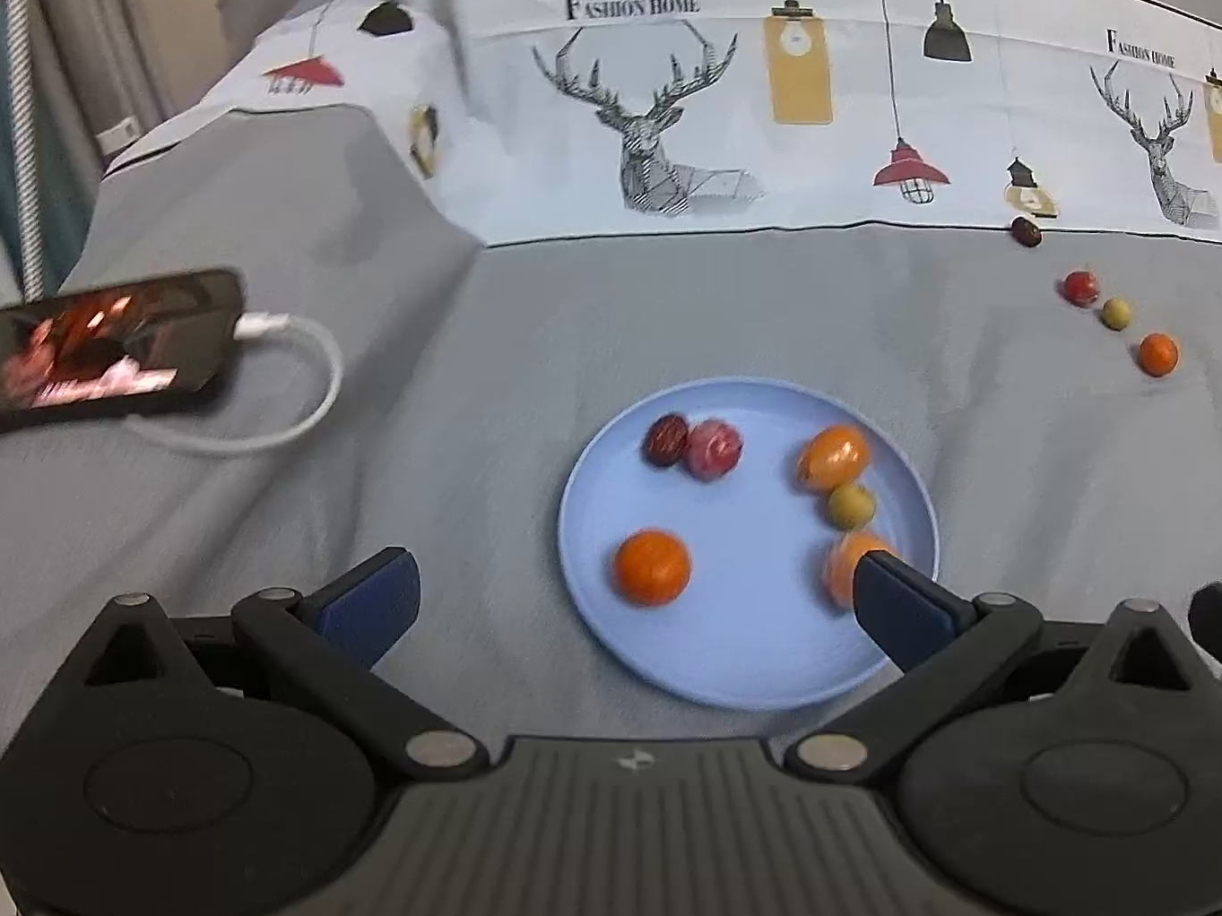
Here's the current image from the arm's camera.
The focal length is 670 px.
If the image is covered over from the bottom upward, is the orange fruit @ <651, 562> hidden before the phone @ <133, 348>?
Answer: yes
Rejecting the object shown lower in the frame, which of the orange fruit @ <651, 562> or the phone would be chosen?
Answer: the phone
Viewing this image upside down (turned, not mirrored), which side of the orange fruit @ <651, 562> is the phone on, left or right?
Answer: right
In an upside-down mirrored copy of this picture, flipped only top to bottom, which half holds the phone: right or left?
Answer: left
